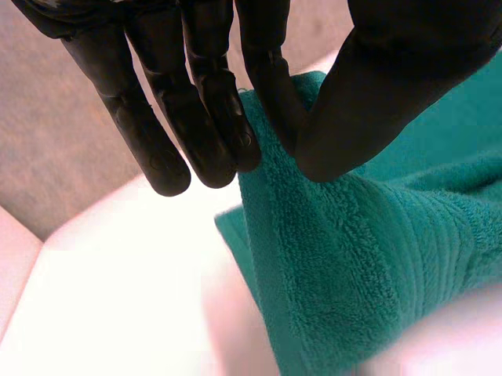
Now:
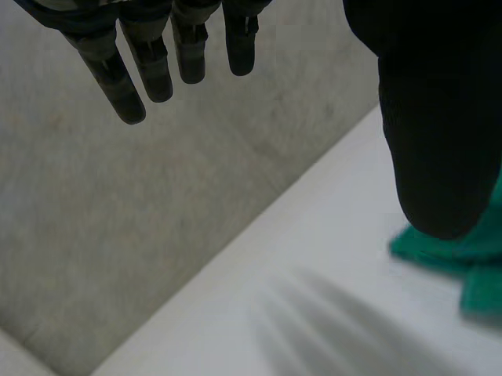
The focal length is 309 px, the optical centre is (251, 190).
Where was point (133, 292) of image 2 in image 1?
[101, 165]
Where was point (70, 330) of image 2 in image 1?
[36, 189]
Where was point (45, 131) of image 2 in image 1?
out of view
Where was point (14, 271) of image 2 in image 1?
out of view
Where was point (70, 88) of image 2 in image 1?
out of view
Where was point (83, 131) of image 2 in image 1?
out of view
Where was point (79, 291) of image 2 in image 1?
[47, 154]
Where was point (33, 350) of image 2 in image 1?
out of view
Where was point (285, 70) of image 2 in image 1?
out of view
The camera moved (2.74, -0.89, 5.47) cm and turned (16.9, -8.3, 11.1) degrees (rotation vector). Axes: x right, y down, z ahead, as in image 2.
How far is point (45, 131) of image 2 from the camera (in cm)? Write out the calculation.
In image 1: out of view, so can't triangulate
Estimated depth ~ 56.4 cm
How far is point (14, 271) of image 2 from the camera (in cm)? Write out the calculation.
In image 1: out of view, so can't triangulate
Estimated depth ~ 55.9 cm
